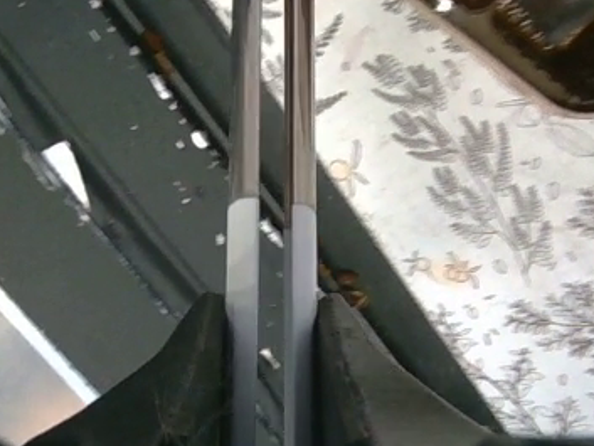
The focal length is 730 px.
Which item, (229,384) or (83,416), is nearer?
(83,416)

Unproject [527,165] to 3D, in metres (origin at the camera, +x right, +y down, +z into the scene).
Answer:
(0.087, -0.022, 0.277)

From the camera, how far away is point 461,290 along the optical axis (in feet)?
0.986

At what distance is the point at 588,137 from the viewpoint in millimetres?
270

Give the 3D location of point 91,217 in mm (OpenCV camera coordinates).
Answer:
(-86, -2, 302)

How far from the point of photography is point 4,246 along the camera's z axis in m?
0.311

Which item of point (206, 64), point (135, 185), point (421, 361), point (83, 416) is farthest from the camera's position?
point (421, 361)

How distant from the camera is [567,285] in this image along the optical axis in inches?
11.60

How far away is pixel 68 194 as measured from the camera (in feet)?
0.980

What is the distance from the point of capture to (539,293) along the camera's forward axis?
29.7 centimetres

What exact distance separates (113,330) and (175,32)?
135mm

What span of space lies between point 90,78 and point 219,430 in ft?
0.688

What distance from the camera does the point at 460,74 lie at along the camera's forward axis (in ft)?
0.872

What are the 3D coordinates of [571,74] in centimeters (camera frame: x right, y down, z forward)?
(8.3, -4.5, 22.3)

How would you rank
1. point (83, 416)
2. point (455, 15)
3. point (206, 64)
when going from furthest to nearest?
1. point (206, 64)
2. point (455, 15)
3. point (83, 416)

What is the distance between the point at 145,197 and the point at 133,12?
0.242ft

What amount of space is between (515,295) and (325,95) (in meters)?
0.113

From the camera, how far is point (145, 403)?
8.8 centimetres

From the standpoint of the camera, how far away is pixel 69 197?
0.981ft

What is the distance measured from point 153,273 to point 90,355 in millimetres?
55

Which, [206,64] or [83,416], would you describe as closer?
[83,416]

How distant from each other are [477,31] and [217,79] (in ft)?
0.348

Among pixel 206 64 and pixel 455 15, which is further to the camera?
pixel 206 64
